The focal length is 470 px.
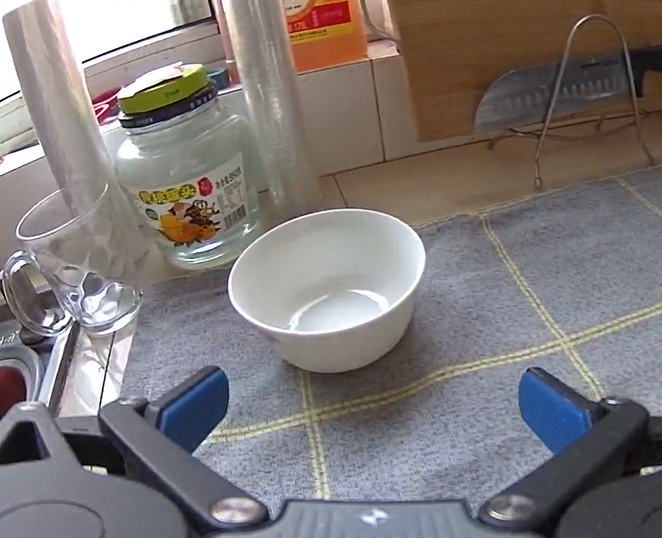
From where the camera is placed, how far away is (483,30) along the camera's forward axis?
34.5 cm

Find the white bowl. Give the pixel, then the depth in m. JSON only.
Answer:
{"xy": [326, 288], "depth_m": 0.311}

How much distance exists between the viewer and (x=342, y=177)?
46.4 centimetres

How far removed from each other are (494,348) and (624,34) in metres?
0.349

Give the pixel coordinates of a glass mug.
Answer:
(70,266)

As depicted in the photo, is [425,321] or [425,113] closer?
[425,321]

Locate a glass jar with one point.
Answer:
(188, 177)

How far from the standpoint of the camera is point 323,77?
0.417m

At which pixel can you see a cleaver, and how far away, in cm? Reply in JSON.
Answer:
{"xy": [580, 87], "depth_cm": 35.5}

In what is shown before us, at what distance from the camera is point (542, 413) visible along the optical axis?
0.383ft

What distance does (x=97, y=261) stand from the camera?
1.015 ft

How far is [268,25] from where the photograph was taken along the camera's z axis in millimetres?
328

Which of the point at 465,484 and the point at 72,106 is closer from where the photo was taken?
the point at 465,484

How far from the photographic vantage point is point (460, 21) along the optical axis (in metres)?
0.342

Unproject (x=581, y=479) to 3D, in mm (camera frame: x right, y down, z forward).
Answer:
(40, 34, 63)

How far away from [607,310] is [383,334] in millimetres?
146

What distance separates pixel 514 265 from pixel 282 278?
0.158 meters

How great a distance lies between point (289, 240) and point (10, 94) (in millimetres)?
487

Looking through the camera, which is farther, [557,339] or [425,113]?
[425,113]

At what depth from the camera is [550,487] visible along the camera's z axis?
0.061m

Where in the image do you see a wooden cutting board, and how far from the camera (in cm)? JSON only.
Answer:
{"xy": [530, 2], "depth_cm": 34.0}

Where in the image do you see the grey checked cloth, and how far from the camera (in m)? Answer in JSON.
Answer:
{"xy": [537, 315], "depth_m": 0.268}

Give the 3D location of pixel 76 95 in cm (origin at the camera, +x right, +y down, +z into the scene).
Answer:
(-21.1, -13.9, 32.5)
